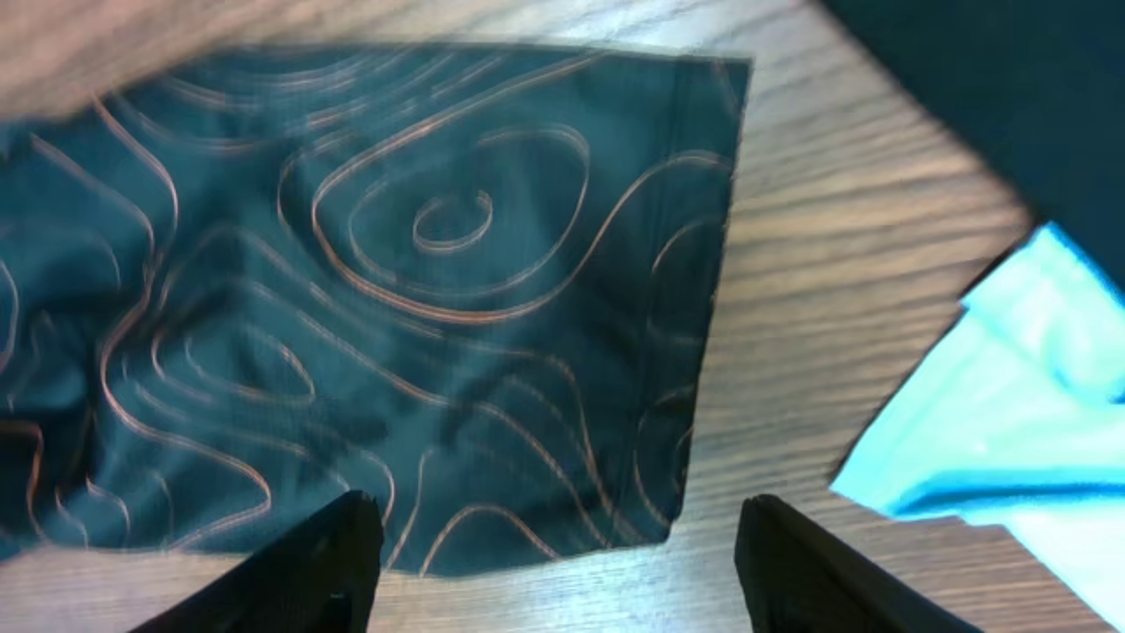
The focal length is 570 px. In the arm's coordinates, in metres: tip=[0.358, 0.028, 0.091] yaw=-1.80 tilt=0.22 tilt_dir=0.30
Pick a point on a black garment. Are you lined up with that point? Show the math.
Black garment: at (361, 252)
Where the gripper would land: (592, 347)
Gap right in the image ≈ -0.080 m
Gap up in the image ≈ 0.030 m
Image right, in the arm's axes = (cos(yaw), sin(yaw)) = (cos(-1.80), sin(-1.80)) = (-0.227, -0.974)
Image up, in the arm's axes = (-sin(yaw), cos(yaw)) = (0.974, -0.227)
Move = gap right × image right + gap up × image up = -0.080 × (-0.227, -0.974) + 0.030 × (0.974, -0.227) = (0.047, 0.071) m
New position = tip + move = (0.358, 0.028) + (0.047, 0.071) = (0.405, 0.099) m
Distance to move = √(0.047² + 0.071²) = 0.085 m
Lined up (within 0.02 m)? 0.085 ≥ 0.02, so no
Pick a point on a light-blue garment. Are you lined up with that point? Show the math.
Light-blue garment: at (990, 447)
Where the gripper would land: (592, 347)
Gap right in the image ≈ 0.128 m
Gap up in the image ≈ -0.027 m
Image right, in the arm's axes = (cos(yaw), sin(yaw)) = (cos(-1.80), sin(-1.80)) = (-0.227, -0.974)
Image up, in the arm's axes = (-sin(yaw), cos(yaw)) = (0.974, -0.227)
Move = gap right × image right + gap up × image up = 0.128 × (-0.227, -0.974) + (-0.027) × (0.974, -0.227) = (-0.055, -0.119) m
New position = tip + move = (0.358, 0.028) + (-0.055, -0.119) = (0.303, -0.091) m
Distance to move = √((-0.055)² + (-0.119)²) = 0.131 m
Lined up (within 0.02 m)? 0.131 ≥ 0.02, so no
